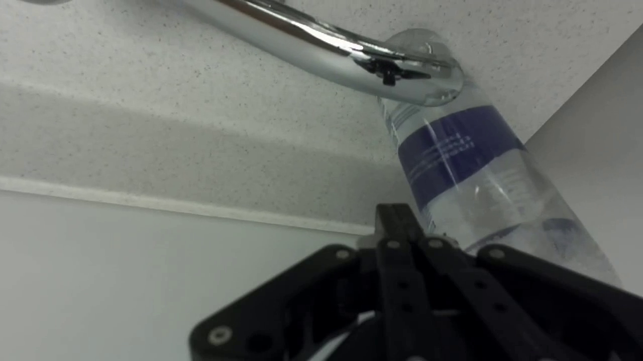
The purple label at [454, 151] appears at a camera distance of 24.0 centimeters.
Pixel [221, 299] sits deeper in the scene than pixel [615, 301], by 16.2 centimeters.
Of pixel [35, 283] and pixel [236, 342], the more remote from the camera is pixel [35, 283].
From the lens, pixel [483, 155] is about 23.0 centimeters away.
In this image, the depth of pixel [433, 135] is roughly 25.3 centimeters.
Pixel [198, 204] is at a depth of 28.9 centimeters.
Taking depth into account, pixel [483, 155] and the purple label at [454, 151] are 1.8 centimeters apart.
